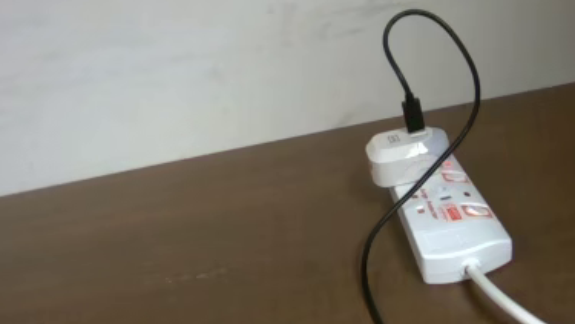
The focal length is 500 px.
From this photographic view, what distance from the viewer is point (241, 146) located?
0.633 meters

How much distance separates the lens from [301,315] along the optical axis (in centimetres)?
34.5

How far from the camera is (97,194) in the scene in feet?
1.978

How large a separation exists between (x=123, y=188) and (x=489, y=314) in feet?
1.448

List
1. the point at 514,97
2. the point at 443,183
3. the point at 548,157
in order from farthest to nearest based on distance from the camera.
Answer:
the point at 514,97
the point at 548,157
the point at 443,183

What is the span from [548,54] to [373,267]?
1.258 feet

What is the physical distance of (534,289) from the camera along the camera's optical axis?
318 mm

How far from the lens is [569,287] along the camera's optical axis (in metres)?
0.312

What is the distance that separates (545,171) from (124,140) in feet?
1.551

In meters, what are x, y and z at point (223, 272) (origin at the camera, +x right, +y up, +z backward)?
(-0.053, -0.092, -0.409)

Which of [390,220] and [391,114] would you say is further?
[391,114]

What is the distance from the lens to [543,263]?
33.8 cm

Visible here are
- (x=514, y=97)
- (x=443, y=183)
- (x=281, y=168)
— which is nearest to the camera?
(x=443, y=183)

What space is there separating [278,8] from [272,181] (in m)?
0.193

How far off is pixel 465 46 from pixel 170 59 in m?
0.341

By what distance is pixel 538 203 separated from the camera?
40.0 cm

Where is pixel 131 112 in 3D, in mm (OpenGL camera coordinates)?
(-188, 58, -611)

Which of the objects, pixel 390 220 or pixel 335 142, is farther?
pixel 335 142

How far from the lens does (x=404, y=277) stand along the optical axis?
0.356 meters

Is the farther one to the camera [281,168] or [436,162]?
[281,168]

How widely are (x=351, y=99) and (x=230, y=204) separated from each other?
0.678 feet

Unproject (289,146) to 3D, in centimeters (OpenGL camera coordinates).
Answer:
(0.2, 1.8, -60.3)

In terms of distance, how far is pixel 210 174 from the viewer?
58.3cm
